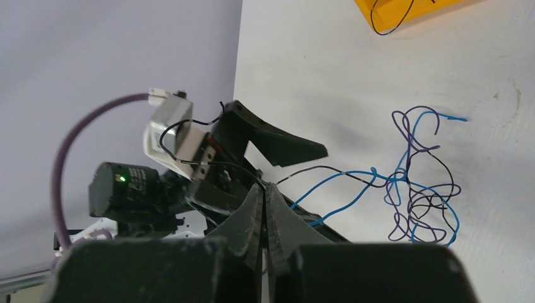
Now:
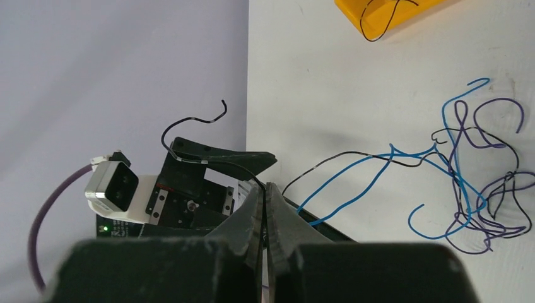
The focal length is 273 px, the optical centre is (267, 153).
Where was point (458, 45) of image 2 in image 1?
[468, 49]
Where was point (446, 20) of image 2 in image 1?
[459, 21]
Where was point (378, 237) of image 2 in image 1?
[362, 232]
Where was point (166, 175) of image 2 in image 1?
moved
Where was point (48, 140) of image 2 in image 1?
[9, 104]
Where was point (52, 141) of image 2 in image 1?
[15, 106]
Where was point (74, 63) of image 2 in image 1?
[43, 19]
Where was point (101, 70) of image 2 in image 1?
[76, 31]
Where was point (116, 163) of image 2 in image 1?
moved
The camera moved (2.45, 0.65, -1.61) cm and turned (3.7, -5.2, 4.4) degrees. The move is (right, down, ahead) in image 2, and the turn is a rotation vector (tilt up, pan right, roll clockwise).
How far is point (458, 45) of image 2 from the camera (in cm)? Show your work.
Same point in image 1: (468, 49)
Lens distortion: small
With the camera's turn undone = (468, 49) rotated by (-3.7, 5.2, -4.4) degrees = (495, 45)
Parallax in x = 495 - 458 = 37 px
Pixels from centre = 495 - 267 = 228 px
Depth = (focal length * move right - pixels from centre * move ahead) / parallax = (273 * 2.45 - 228 * (-1.61)) / 37 = (668.85 - (-367.08)) / 37 = 1035.93 / 37 = 28.0 cm
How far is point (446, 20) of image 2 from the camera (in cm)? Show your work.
Same point in image 1: (459, 21)
Lens distortion: small
With the camera's turn undone = (459, 21) rotated by (-3.7, 5.2, -4.4) degrees = (481, 18)
Parallax in x = 481 - 446 = 35 px
Pixels from centre = 481 - 267 = 214 px
Depth = (focal length * move right - pixels from centre * move ahead) / parallax = (273 * 2.45 - 214 * (-1.61)) / 35 = (668.85 - (-344.54)) / 35 = 1013.39 / 35 = 29.0 cm
